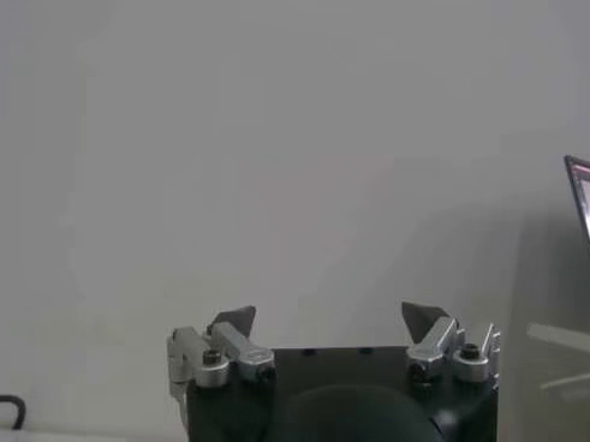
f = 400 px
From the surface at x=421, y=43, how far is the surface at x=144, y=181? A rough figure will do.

Approximately 0.43 m

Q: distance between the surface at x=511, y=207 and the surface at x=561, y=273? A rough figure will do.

Approximately 0.14 m

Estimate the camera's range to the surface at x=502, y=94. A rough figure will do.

Approximately 0.61 m

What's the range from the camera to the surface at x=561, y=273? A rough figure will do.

Approximately 0.61 m

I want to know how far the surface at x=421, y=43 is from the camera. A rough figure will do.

Approximately 0.58 m

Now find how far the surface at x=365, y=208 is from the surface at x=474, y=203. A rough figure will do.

Approximately 0.18 m

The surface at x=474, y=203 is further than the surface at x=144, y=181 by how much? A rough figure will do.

Approximately 0.09 m

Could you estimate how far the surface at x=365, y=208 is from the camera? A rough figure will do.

Approximately 0.55 m

